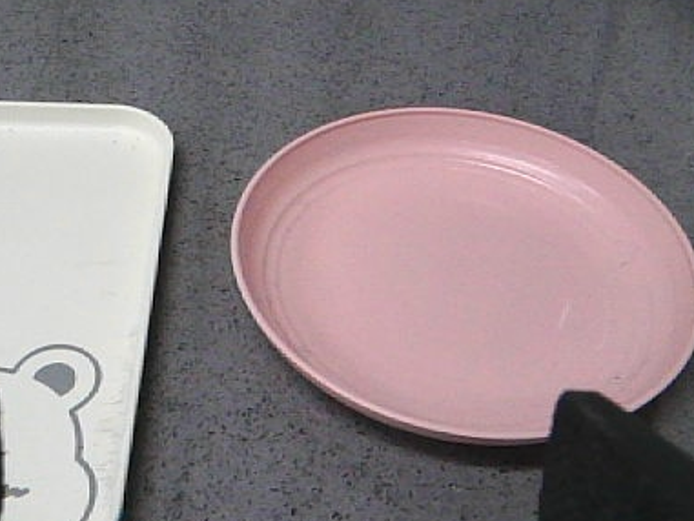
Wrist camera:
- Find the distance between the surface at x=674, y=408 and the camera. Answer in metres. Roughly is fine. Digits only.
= 0.38
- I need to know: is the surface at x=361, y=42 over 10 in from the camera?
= Yes
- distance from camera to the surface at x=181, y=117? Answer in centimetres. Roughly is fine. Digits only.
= 49
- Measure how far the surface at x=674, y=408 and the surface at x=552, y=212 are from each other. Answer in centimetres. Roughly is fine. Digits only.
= 11
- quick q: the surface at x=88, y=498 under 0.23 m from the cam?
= No
